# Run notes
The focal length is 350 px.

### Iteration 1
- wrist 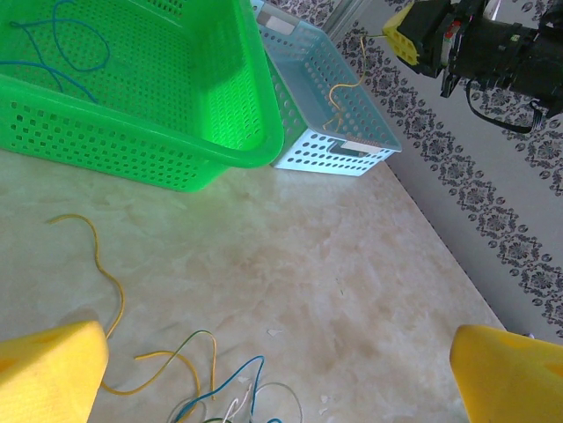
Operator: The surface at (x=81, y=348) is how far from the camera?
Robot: The depth of the surface at (x=81, y=348) is 8cm.
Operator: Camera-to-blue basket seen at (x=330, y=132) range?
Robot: The distance between the camera and the blue basket seen at (x=330, y=132) comes out to 41cm.
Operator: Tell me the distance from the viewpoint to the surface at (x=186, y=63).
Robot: From where the picture was taken, the surface at (x=186, y=63) is about 46cm away.

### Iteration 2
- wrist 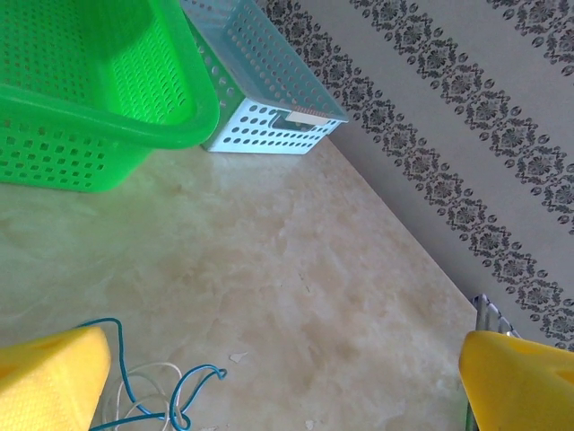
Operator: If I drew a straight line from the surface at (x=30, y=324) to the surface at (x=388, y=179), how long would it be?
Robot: The distance separating the surface at (x=30, y=324) and the surface at (x=388, y=179) is roughly 61cm.
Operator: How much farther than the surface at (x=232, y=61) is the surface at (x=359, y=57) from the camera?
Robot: Taking the surface at (x=232, y=61) as the reference, the surface at (x=359, y=57) is farther away by 9cm.
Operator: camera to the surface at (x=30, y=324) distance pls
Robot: Relative to the camera, the surface at (x=30, y=324) sits at a depth of 18cm.
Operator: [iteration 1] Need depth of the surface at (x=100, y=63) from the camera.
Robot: The z-distance from the camera to the surface at (x=100, y=63) is 37cm.
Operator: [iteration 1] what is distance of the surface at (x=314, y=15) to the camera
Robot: The surface at (x=314, y=15) has a depth from the camera of 73cm.
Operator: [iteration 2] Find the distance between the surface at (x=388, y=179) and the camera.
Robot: The surface at (x=388, y=179) has a depth from the camera of 67cm.
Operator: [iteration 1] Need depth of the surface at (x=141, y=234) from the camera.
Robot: The surface at (x=141, y=234) sits 29cm from the camera.
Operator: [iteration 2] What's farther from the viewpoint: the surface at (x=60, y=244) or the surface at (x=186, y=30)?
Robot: Comparing how far the surface at (x=60, y=244) and the surface at (x=186, y=30) are from the camera, the farther is the surface at (x=186, y=30).
